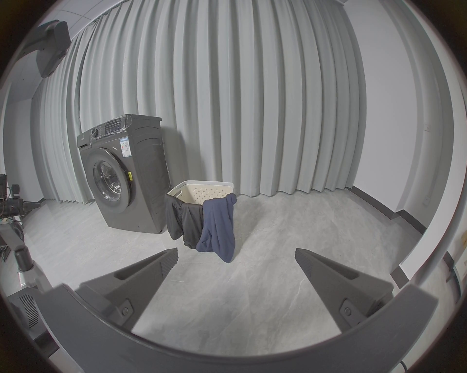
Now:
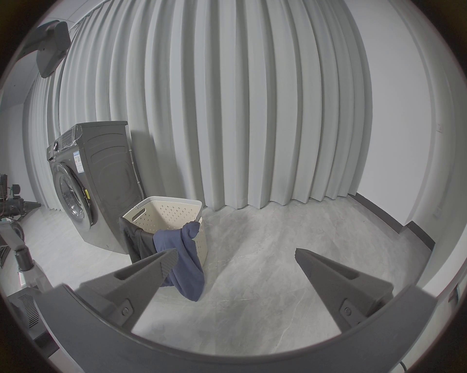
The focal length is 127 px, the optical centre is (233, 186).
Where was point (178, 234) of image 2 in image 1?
[225, 200]
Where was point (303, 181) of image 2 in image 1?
[306, 174]
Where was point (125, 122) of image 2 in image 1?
[160, 118]
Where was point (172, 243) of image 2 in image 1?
[219, 208]
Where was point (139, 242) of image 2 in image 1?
[184, 213]
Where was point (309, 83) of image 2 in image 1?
[312, 92]
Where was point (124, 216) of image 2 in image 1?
[168, 194]
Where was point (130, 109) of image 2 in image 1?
[162, 107]
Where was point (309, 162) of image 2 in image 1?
[311, 157]
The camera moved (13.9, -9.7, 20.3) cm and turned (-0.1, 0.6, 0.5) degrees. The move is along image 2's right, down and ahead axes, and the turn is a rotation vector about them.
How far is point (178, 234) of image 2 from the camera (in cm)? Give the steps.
Match in image 1: (225, 200)
Lens distortion: too large to triangulate
Depth ≈ 39.7 cm
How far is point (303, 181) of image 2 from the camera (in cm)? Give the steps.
Match in image 1: (306, 174)
Lens distortion: too large to triangulate
Depth ≈ 106.9 cm
